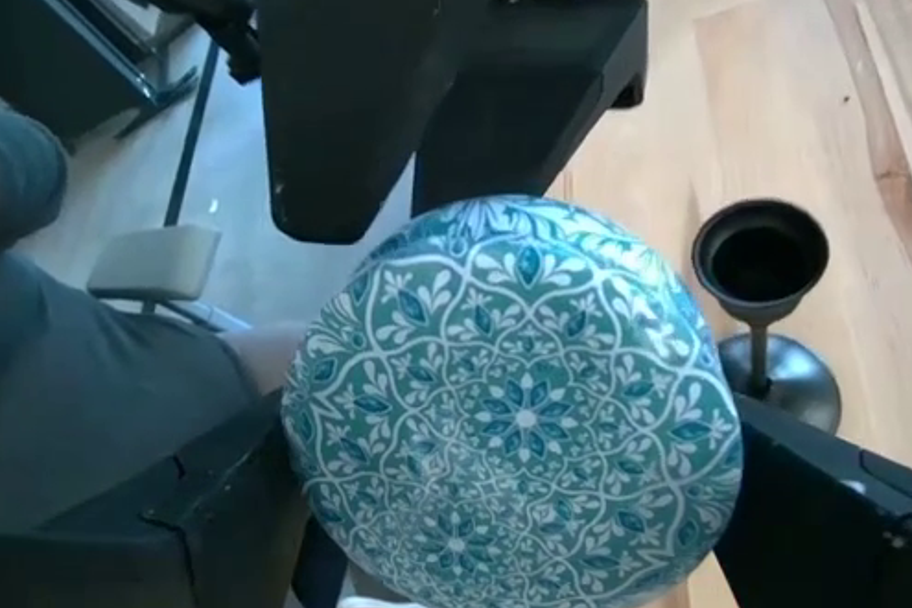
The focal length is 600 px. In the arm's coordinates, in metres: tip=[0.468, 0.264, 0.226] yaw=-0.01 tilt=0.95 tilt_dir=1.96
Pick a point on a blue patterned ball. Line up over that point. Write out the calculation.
Blue patterned ball: pixel (509, 415)
Where the gripper would land: (507, 395)
Gap right in the image: about 0.012 m
Gap up in the image: about -0.013 m
Image right, in the arm's axes = (cos(yaw), sin(yaw)) = (cos(-0.01), sin(-0.01)) = (1.000, -0.010)
Image up, in the arm's axes = (-sin(yaw), cos(yaw)) = (0.010, 1.000)
Move = gap right * image right + gap up * image up = 0.012 * (1.000, -0.010) + (-0.013) * (0.010, 1.000) = (0.012, -0.013) m
New position = tip + move = (0.468, 0.264) + (0.012, -0.013) = (0.480, 0.251) m
Length of the move = sqrt(0.012^2 + (-0.013)^2) = 0.018 m
Lined up before the move (within 0.02 m)? 0.018 < 0.02, so yes
